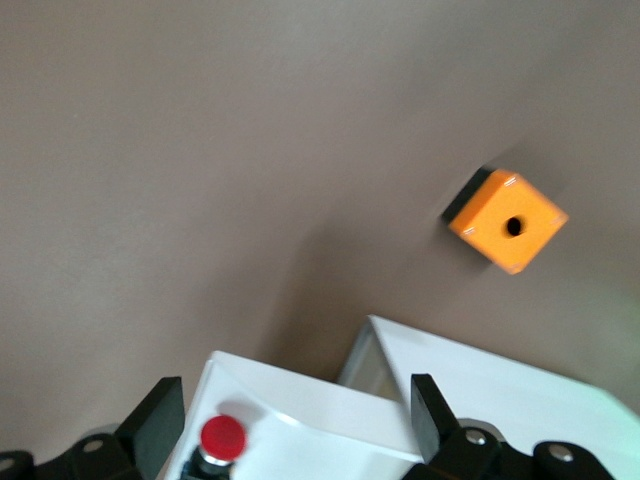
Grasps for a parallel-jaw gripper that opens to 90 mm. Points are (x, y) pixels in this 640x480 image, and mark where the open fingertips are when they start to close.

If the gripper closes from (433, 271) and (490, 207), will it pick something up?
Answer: No

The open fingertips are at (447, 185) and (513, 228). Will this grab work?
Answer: No

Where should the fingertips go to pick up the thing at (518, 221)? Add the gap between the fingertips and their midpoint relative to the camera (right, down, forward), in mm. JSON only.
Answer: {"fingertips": [[473, 254], [529, 184]], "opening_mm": 89, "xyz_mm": [186, -22, 401]}

